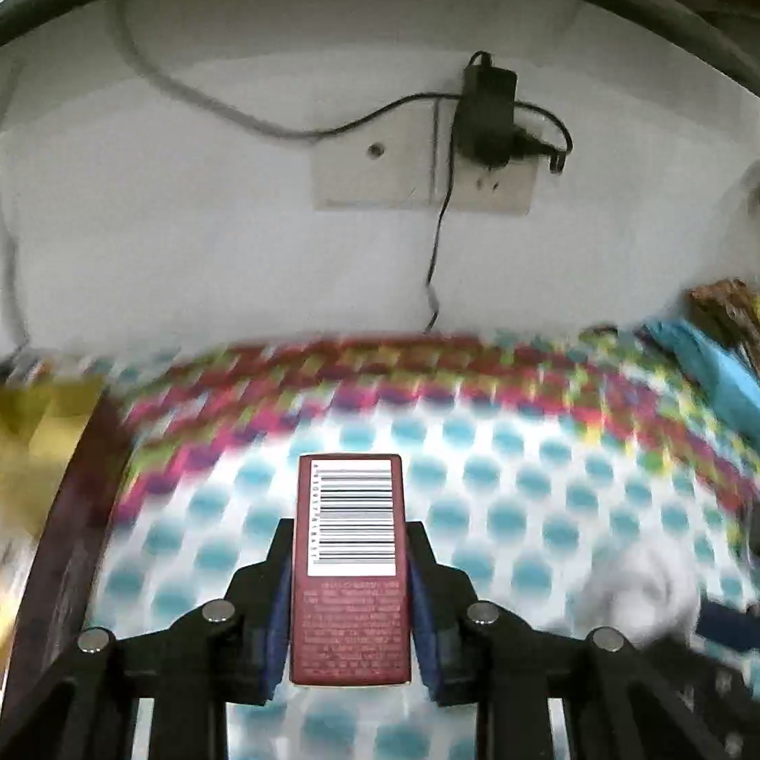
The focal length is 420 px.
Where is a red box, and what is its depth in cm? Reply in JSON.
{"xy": [350, 609], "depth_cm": 9.1}
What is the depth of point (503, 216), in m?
0.294
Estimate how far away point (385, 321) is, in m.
0.358
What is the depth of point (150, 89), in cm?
20.2
